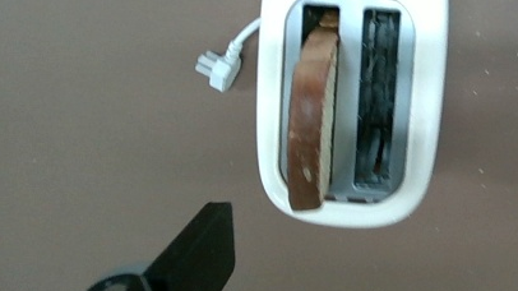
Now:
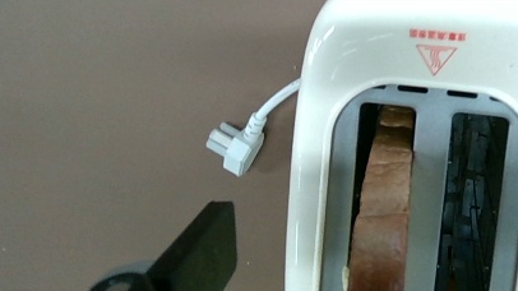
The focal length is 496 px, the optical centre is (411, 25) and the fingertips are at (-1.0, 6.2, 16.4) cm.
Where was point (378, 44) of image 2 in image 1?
out of view
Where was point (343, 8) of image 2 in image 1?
out of view
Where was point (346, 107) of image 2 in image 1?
[293, 7]
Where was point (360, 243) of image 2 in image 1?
[298, 71]
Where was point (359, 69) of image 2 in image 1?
out of view
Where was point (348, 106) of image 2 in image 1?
[295, 6]
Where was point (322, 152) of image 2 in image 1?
[278, 37]
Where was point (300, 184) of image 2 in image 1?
[264, 58]
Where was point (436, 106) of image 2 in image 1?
[353, 4]
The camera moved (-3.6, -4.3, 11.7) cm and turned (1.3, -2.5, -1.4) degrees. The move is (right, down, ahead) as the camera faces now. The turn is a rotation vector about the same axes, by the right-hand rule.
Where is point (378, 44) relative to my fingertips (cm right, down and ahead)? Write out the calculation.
In image 1: out of view, so can't triangulate
Depth by eye ≈ 21.4 cm
Right of the camera = (x - centre x) · depth / focal length = (378 - 411) · 21.4 / 496 = -1.4 cm
Down from the camera = (y - centre y) · depth / focal length = (44 - 25) · 21.4 / 496 = 0.8 cm
From the fingertips = (right, down, depth) - fingertips = (-1.4, 0.8, 21.4) - (-1.0, 6.2, 16.4) = (-0.4, -5.4, 5.0) cm
Between the fingers? no
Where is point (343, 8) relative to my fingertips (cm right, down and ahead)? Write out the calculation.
In image 1: out of view, so can't triangulate
Depth by eye ≈ 21.7 cm
Right of the camera = (x - centre x) · depth / focal length = (343 - 411) · 21.7 / 496 = -3.0 cm
Down from the camera = (y - centre y) · depth / focal length = (8 - 25) · 21.7 / 496 = -0.7 cm
From the fingertips = (right, down, depth) - fingertips = (-3.0, -0.7, 21.7) - (-1.0, 6.2, 16.4) = (-2.0, -6.9, 5.3) cm
Between the fingers? no
